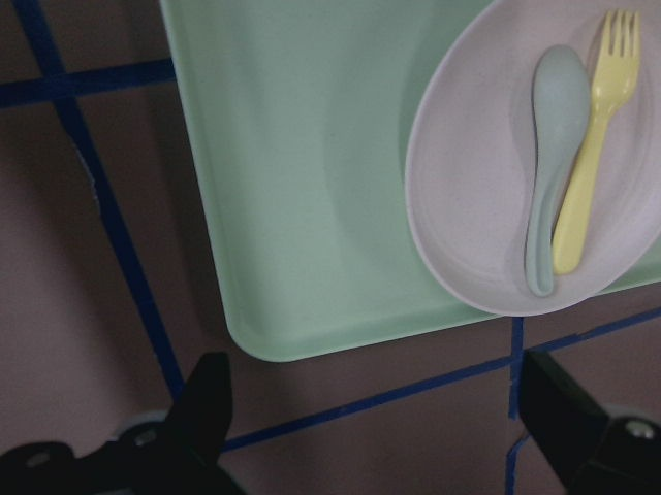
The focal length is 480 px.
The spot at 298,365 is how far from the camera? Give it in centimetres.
Roughly 31.5 cm.

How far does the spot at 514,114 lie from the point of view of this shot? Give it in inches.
Roughly 11.2 in.

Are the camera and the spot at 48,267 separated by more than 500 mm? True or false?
False.

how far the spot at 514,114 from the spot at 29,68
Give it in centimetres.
Roughly 25.1 cm.

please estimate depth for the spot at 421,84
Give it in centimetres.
Roughly 26.3 cm.

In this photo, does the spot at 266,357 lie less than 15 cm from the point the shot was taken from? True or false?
False.

